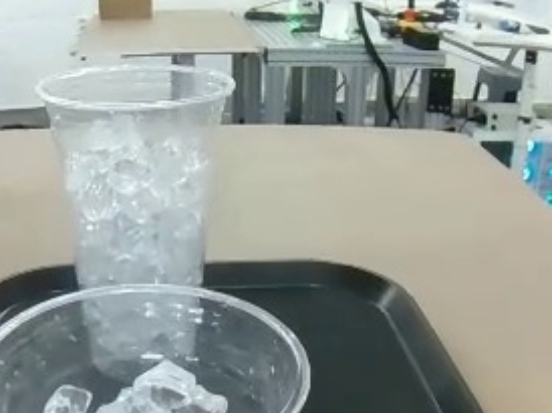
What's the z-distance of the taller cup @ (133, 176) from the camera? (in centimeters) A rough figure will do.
I'd say 31 cm.
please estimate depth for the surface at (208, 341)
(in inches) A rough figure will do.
9 in, roughly.
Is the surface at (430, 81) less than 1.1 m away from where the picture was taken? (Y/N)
N
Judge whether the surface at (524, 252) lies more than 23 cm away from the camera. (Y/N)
Y
